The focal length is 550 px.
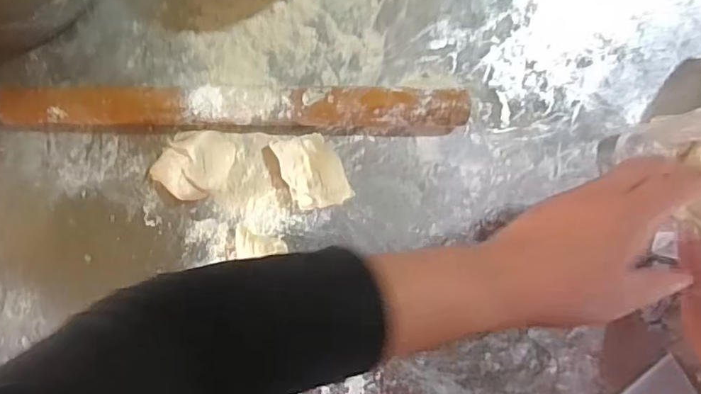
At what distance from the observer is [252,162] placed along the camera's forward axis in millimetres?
450

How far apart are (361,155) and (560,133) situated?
15.4cm

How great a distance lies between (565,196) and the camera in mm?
367

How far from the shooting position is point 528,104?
1.551 feet

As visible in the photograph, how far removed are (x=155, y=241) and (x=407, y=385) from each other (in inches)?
9.54

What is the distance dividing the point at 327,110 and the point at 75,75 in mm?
218

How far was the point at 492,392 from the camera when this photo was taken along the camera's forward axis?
472 millimetres

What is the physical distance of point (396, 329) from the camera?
1.017 ft

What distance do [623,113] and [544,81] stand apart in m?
0.064

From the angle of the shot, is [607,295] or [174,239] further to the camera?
[174,239]

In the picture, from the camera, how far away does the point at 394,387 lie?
463mm

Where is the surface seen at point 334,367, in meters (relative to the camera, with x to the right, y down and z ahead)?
(-0.010, 0.096, 0.307)

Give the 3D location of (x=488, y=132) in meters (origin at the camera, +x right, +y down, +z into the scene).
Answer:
(0.104, -0.049, 0.471)

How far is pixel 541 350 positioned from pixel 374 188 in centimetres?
18.7

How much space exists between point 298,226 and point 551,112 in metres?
0.216

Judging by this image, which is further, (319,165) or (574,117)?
(574,117)

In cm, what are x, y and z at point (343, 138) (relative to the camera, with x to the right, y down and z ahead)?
(-0.9, -4.7, 46.3)

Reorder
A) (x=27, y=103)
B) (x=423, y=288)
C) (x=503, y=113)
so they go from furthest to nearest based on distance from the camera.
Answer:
(x=503, y=113) > (x=27, y=103) > (x=423, y=288)

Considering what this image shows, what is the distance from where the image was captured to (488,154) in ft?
1.541

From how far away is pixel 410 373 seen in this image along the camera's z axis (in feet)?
1.523

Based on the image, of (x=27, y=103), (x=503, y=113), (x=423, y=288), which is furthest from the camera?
(x=503, y=113)

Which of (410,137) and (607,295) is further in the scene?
(410,137)

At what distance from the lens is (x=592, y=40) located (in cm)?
47.2
